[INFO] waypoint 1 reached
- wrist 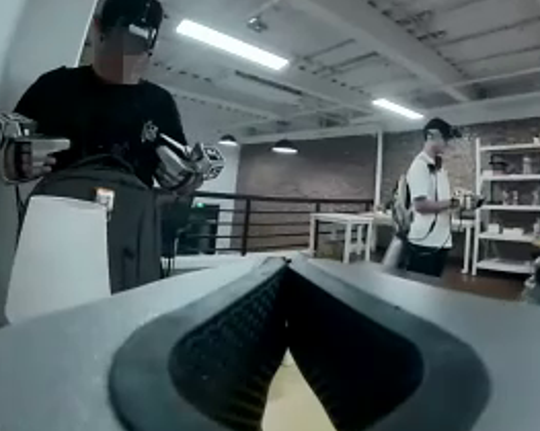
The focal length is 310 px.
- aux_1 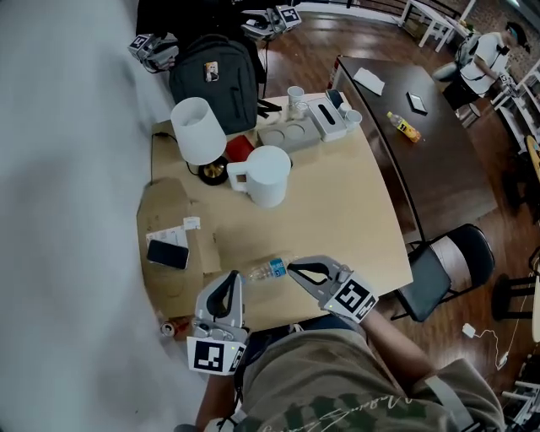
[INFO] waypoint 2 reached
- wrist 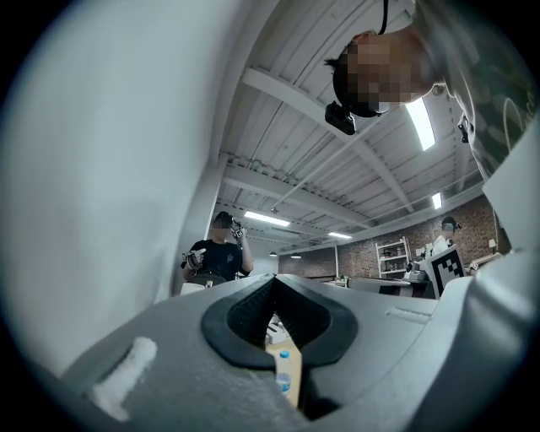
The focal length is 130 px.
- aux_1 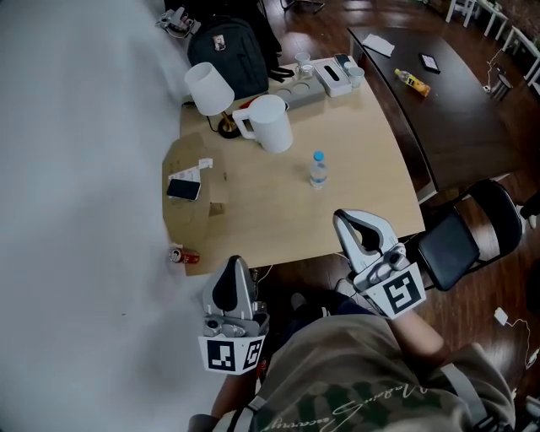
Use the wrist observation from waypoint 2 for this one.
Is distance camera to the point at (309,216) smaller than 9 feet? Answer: nope
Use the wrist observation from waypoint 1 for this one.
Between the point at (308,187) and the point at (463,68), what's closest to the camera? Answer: That's the point at (463,68).
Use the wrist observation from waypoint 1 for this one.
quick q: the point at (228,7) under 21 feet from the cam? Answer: yep
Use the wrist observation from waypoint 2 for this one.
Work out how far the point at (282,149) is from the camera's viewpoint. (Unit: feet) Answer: I'd say 6.3 feet.
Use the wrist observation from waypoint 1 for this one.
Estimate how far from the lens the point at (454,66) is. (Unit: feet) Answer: Around 11.8 feet.
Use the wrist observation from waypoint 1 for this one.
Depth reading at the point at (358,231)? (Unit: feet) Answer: Approximately 16.1 feet.
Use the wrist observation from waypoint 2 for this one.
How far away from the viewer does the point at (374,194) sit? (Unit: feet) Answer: Roughly 9.0 feet from the viewpoint.
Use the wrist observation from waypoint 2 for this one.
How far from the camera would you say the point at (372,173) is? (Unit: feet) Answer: Looks like 7.0 feet.
